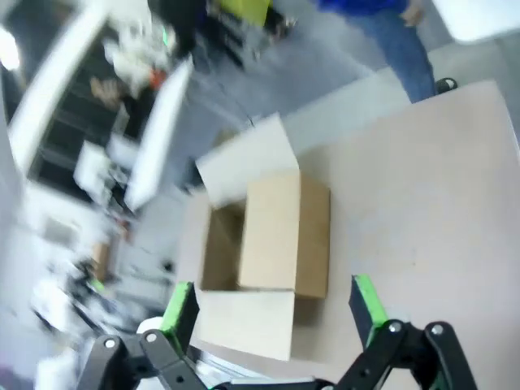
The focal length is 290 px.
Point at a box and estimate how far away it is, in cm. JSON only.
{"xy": [273, 236], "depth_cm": 58.0}
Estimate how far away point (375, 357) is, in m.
0.081
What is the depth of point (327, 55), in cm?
221.5
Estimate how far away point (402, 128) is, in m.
0.558
